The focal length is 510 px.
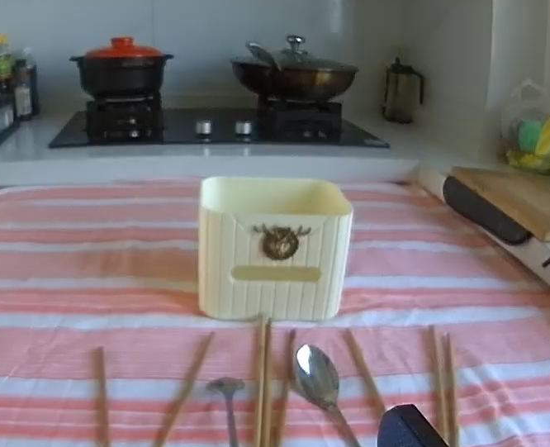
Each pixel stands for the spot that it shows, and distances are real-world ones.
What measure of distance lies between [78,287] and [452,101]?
110.7 centimetres

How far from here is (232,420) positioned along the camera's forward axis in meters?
0.399

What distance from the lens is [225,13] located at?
1421 millimetres

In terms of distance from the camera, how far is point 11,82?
1.224 meters

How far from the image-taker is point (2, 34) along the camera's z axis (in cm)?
126.3

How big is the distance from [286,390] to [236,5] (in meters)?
1.262

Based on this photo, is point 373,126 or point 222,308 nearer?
point 222,308

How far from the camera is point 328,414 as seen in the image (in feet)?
1.397

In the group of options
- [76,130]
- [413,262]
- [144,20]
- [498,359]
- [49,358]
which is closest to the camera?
[49,358]

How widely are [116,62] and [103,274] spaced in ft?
2.153

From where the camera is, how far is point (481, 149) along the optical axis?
3.936 ft

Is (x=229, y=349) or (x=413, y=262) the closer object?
(x=229, y=349)

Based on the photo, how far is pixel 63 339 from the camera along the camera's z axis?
1.582ft

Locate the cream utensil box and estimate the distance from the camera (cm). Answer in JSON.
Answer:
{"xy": [276, 247], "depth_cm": 52.3}

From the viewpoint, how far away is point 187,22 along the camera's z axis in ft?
4.611

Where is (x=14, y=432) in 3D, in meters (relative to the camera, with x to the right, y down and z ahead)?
(-0.208, 0.172, 0.353)

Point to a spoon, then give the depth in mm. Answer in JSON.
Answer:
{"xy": [336, 419], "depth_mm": 420}

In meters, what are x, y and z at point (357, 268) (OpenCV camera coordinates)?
(0.113, 0.060, 0.690)

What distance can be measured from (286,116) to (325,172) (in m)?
0.254
